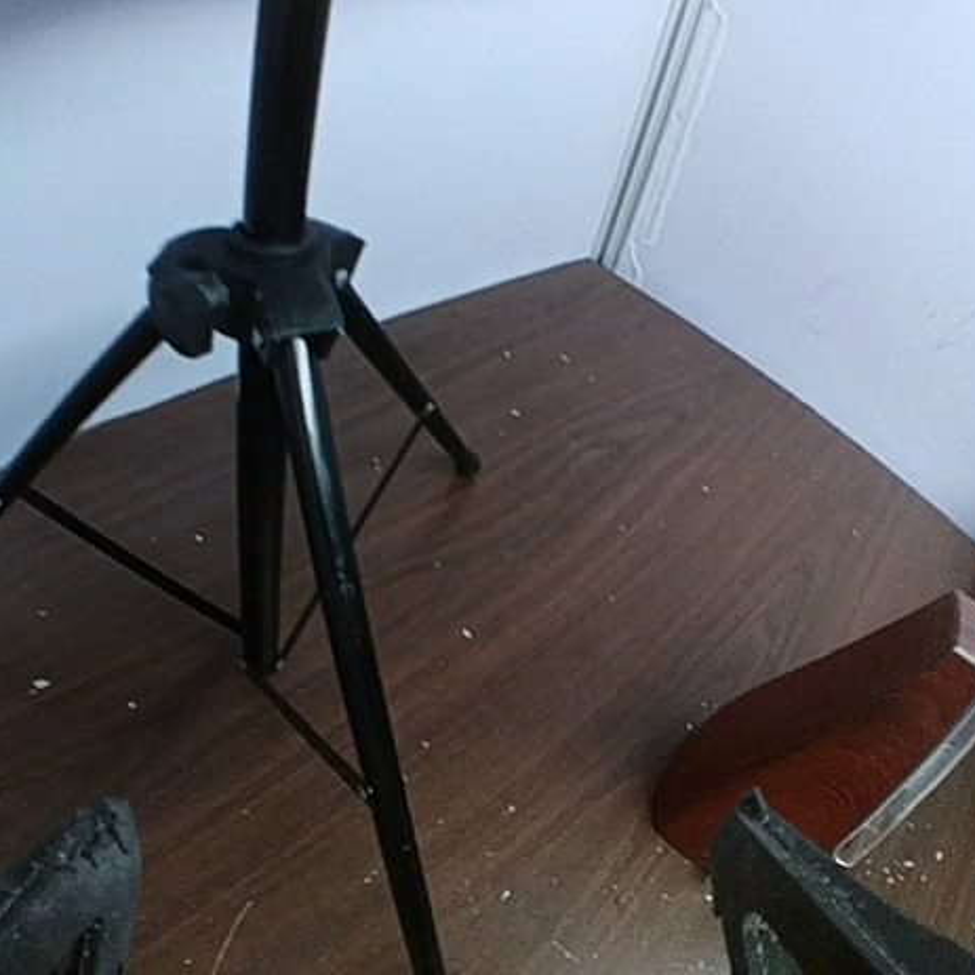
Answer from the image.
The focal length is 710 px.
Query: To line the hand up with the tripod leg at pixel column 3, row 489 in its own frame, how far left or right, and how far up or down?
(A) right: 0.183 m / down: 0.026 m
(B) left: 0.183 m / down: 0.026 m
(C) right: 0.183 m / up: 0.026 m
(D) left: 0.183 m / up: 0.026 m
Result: B
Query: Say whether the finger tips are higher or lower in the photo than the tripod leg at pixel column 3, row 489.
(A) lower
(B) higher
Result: A
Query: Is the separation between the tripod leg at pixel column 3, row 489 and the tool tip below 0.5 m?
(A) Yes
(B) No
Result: A
